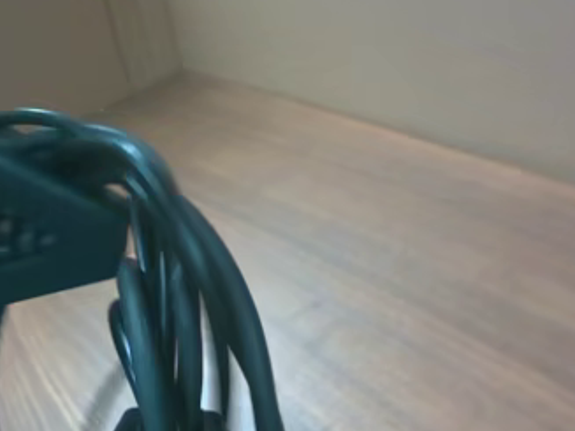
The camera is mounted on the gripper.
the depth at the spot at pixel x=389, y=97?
0.770 meters
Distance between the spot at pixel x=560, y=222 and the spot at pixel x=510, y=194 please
0.060 meters
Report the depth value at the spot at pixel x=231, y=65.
0.967 meters
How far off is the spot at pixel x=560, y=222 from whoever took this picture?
0.604 meters
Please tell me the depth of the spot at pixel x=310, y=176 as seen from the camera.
0.725 meters
